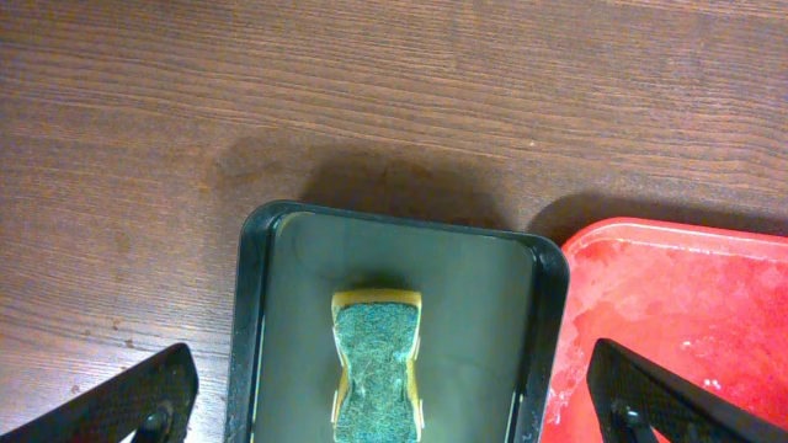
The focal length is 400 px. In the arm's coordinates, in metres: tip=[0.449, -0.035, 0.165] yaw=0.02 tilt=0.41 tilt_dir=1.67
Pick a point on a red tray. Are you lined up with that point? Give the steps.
Red tray: at (680, 284)
Where the gripper would land: (401, 260)
Gap right in the image ≈ 0.186 m
Gap up in the image ≈ -0.014 m
Image right, in the arm's axes = (cos(yaw), sin(yaw)) = (cos(0.02), sin(0.02)) = (1.000, 0.020)
Image up, in the arm's axes = (-sin(yaw), cos(yaw)) = (-0.020, 1.000)
Move = gap right * image right + gap up * image up = 0.186 * (1.000, 0.020) + (-0.014) * (-0.020, 1.000) = (0.186, -0.010) m
Goal = tip + move = (0.449, -0.035) + (0.186, -0.010) = (0.635, -0.045) m
Distance to move = sqrt(0.186^2 + (-0.010)^2) = 0.186 m
Lined up (within 0.02 m)? 0.186 >= 0.02, so no
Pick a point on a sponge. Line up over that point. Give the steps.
Sponge: at (376, 414)
Where the gripper would land: (401, 260)
Gap right in the image ≈ -0.014 m
Gap up in the image ≈ -0.092 m
Image right, in the arm's axes = (cos(yaw), sin(yaw)) = (cos(0.02), sin(0.02)) = (1.000, 0.020)
Image up, in the arm's axes = (-sin(yaw), cos(yaw)) = (-0.020, 1.000)
Move = gap right * image right + gap up * image up = -0.014 * (1.000, 0.020) + (-0.092) * (-0.020, 1.000) = (-0.012, -0.092) m
Goal = tip + move = (0.449, -0.035) + (-0.012, -0.092) = (0.437, -0.127) m
Distance to move = sqrt((-0.012)^2 + (-0.092)^2) = 0.093 m
Lined up already (within 0.02 m)? 0.093 >= 0.02, so no
